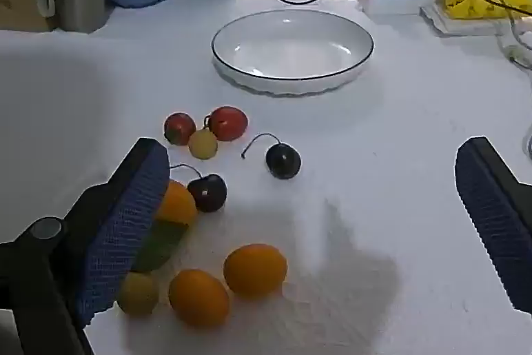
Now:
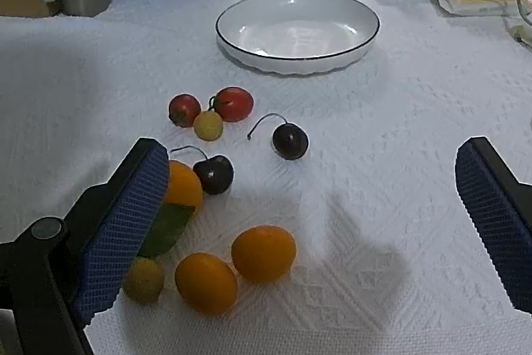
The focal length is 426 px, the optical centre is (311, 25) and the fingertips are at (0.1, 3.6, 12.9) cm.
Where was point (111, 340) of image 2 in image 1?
[107, 350]
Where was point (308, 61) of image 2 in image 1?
[302, 81]
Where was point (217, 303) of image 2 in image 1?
[209, 318]
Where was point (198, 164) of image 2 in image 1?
[192, 182]
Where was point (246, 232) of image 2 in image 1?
[239, 249]
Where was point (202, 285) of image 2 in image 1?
[195, 300]
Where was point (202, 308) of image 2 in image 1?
[194, 323]
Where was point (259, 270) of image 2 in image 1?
[250, 287]
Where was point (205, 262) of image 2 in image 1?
[198, 278]
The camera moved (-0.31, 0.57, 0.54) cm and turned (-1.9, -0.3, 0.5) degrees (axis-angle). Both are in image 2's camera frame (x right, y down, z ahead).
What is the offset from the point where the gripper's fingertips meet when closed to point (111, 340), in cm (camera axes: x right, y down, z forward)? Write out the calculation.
In image 1: (107, 350)
Lens distortion: too large to triangulate
Estimated depth: about 16.4 cm
Right of the camera: about -10.8 cm
Down from the camera: about 17.1 cm
From the fingertips = (right, down, depth) - fingertips = (-10.8, 17.1, 16.4) - (0.1, 3.6, 12.9) = (-10.9, 13.5, 3.5) cm
Would closing now pinch that exact spot? no
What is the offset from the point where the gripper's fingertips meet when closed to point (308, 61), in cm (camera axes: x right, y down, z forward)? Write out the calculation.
In image 1: (302, 81)
Lens distortion: small
Without the rotation = (302, 81) rotated by (1.9, 0.3, -0.5) degrees = (305, 67)
Shift in y = 67 - 61 = 6 px, too small to triangulate
Estimated depth: about 39.0 cm
Right of the camera = (x - centre x) * depth / focal length = (308 - 311) * 39.0 / 426 = -0.3 cm
Down from the camera = (y - centre y) * depth / focal length = (61 - 25) * 39.0 / 426 = 3.3 cm
From the fingertips = (right, down, depth) - fingertips = (-0.3, 3.3, 39.0) - (0.1, 3.6, 12.9) = (-0.4, -0.3, 26.1) cm
Would closing now pinch that exact spot? no
